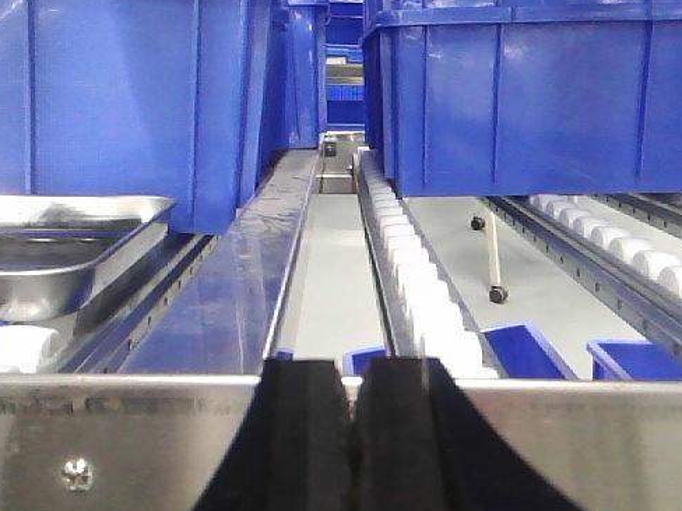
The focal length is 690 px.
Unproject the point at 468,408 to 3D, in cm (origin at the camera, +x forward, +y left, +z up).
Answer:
(9.8, -1.8, -2.1)

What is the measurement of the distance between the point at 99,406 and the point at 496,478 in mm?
136

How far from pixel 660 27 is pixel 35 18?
1.669ft

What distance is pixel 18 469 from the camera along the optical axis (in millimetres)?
187

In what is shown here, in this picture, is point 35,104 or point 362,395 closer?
point 362,395

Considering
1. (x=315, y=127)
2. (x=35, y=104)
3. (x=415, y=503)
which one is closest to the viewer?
(x=415, y=503)

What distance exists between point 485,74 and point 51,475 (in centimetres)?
53.1

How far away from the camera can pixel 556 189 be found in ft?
2.158

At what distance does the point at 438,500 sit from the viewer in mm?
80

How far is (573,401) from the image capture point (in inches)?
7.61

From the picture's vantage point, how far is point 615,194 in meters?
0.740

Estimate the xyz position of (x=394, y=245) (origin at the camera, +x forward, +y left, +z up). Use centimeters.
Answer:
(45.7, -3.6, 0.7)

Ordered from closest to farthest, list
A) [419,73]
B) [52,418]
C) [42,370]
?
[52,418] < [42,370] < [419,73]

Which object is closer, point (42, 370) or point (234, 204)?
point (42, 370)

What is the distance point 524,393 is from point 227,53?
318 mm

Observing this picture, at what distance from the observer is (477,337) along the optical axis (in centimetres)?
30.3

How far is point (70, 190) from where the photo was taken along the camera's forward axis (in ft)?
1.468

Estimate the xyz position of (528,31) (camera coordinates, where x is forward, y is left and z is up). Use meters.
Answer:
(0.609, -0.168, 0.201)

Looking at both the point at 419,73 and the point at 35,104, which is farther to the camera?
the point at 419,73

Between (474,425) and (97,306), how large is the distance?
0.264 metres

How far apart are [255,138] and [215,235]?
0.073 metres

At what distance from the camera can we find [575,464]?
194 millimetres

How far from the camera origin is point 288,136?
2.707 feet
